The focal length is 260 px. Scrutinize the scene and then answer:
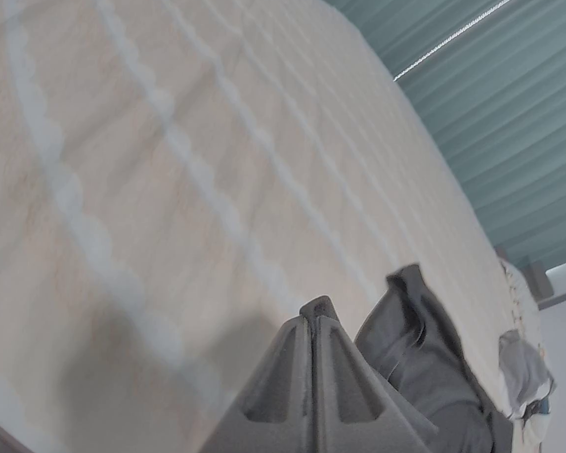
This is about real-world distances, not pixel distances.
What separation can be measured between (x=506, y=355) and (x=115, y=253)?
821mm

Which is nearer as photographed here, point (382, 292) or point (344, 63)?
point (382, 292)

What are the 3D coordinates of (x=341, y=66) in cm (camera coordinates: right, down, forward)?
(12.4, -34.8, 48.1)

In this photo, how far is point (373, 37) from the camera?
1219mm

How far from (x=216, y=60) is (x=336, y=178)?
0.570ft

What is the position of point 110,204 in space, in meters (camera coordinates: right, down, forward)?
(-0.090, -0.009, 0.120)

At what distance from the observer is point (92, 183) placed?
0.116 metres

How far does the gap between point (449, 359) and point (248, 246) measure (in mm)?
316

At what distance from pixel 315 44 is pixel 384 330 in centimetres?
50.1

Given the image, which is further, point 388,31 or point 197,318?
point 388,31

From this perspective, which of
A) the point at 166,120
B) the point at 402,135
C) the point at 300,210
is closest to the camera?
the point at 166,120

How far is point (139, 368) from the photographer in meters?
0.105

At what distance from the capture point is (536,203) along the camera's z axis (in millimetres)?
1156

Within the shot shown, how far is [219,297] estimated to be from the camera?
0.477 feet

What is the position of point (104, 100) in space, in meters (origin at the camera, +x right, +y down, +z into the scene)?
(-0.112, -0.072, 0.129)

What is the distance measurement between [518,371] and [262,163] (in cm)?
76.2

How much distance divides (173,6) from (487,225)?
1.923 meters

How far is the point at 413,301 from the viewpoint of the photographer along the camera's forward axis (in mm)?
244

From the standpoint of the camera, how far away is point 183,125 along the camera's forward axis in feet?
0.542

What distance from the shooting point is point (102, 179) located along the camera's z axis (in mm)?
120

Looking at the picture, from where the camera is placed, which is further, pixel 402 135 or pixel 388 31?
pixel 388 31

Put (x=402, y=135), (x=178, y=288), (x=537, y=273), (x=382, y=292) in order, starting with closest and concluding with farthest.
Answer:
(x=178, y=288)
(x=382, y=292)
(x=402, y=135)
(x=537, y=273)

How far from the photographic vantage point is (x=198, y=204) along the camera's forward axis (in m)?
0.156
